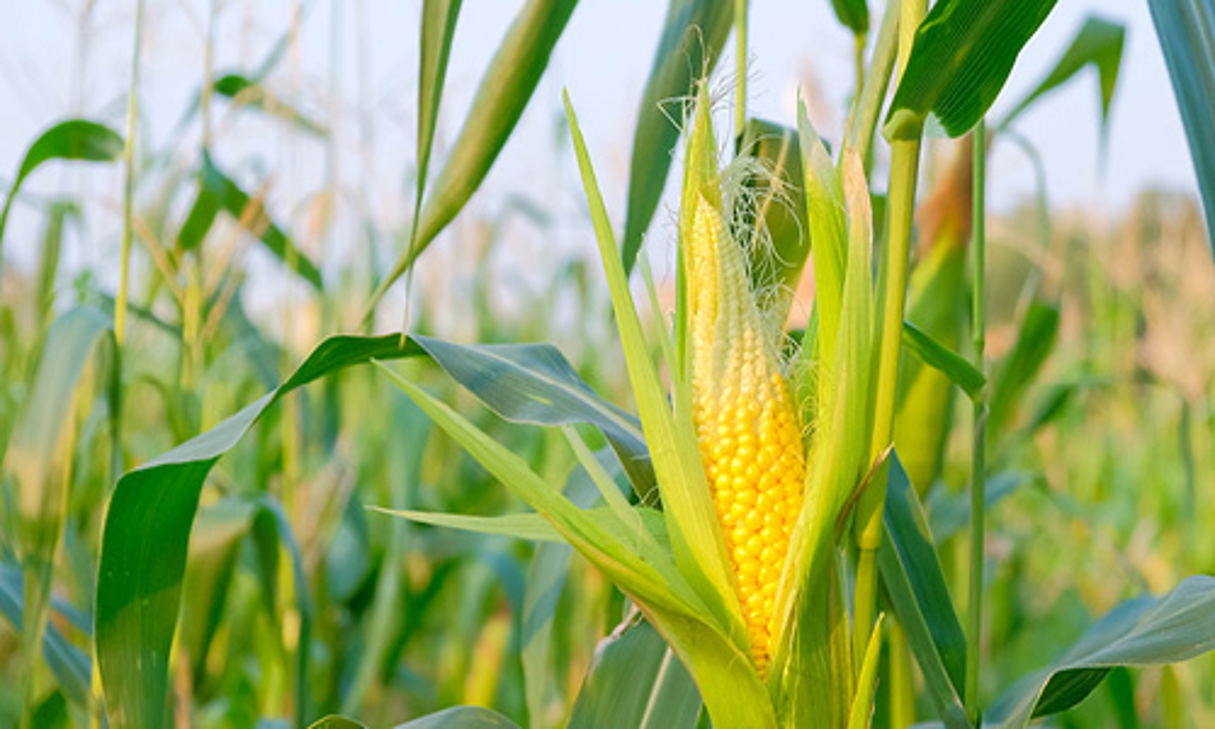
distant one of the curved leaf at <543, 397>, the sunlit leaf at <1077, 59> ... the sunlit leaf
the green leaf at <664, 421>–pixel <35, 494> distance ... 347 mm
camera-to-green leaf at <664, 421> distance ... 639 mm
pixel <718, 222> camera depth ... 658 mm
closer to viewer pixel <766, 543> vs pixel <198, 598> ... pixel <766, 543>
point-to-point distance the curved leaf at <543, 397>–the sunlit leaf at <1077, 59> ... 360 mm
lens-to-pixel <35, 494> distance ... 806 mm
